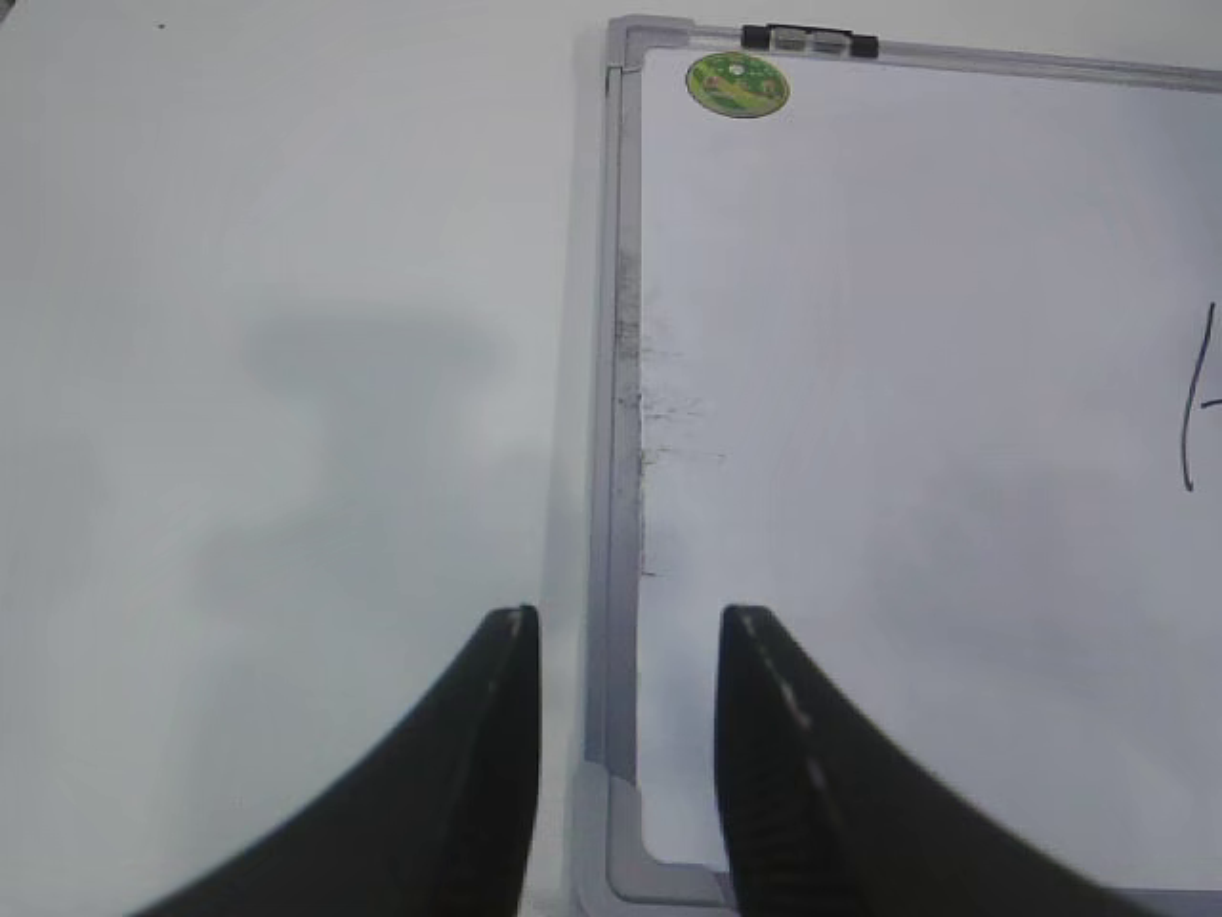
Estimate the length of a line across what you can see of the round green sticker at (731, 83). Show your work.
Physical size ≈ 5.3 cm
Opposite edges: (690, 70), (785, 101)
Apparent size = √((785 - 690)² + (101 - 70)²) = 100 px
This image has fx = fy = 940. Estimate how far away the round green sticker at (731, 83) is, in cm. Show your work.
Distance = focal length · physical size / apparent size = 940 · 5.3 / 100 = 49.8 cm
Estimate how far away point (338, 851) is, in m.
0.068
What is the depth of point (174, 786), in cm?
29.4
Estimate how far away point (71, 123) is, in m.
0.455
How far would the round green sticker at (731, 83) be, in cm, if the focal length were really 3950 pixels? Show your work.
Distance = focal length · physical size / apparent size = 3950 · 5.3 / 100 = 209.3 cm
